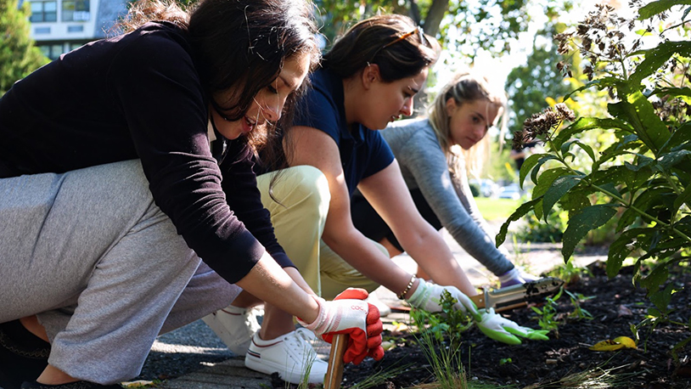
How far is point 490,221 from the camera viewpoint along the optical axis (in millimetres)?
10503

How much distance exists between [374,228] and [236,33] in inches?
84.4

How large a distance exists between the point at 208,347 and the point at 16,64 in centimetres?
1555

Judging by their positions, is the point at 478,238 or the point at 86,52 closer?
the point at 86,52

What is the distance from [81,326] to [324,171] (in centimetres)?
112

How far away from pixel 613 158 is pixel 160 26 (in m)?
1.12

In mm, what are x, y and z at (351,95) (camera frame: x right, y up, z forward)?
(22, 397, 2758)

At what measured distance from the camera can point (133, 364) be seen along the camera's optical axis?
1.65 metres

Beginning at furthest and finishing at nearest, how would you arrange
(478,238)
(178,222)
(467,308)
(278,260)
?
(478,238)
(467,308)
(278,260)
(178,222)

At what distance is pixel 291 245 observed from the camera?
7.94 ft

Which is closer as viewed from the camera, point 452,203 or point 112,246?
point 112,246

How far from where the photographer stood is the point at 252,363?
2299mm

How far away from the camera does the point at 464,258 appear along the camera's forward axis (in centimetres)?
568

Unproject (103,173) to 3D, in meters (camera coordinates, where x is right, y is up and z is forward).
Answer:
(-0.60, 0.05, 1.69)

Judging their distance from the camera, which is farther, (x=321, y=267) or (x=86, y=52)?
(x=321, y=267)

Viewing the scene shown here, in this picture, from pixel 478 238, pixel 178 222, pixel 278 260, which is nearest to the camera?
pixel 178 222

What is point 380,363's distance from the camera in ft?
7.72

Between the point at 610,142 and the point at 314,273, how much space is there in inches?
119

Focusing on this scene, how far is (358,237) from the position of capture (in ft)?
8.40

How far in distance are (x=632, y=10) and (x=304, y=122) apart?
1151 mm

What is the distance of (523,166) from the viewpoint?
66.1 inches

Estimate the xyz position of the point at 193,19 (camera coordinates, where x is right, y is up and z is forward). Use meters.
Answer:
(-0.39, 0.45, 1.77)

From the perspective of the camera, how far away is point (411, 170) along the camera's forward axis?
137 inches
